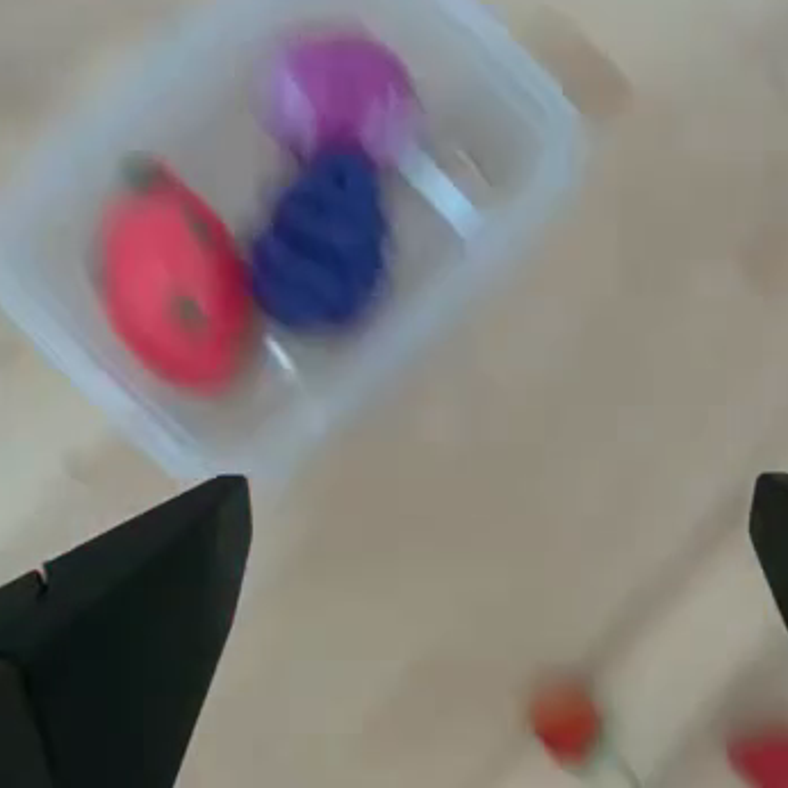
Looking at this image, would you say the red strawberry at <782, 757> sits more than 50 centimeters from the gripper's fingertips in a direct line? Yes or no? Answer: no
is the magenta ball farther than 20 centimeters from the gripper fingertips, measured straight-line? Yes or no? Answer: no
